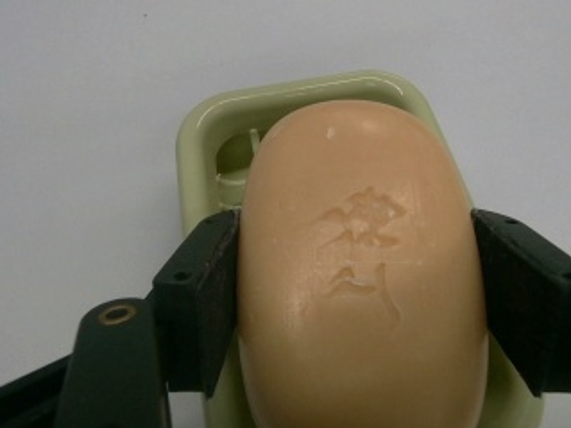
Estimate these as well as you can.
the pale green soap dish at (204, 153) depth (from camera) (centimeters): 12.9
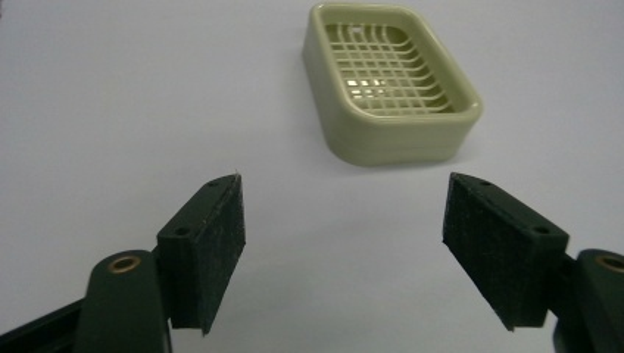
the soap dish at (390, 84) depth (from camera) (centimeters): 20.7
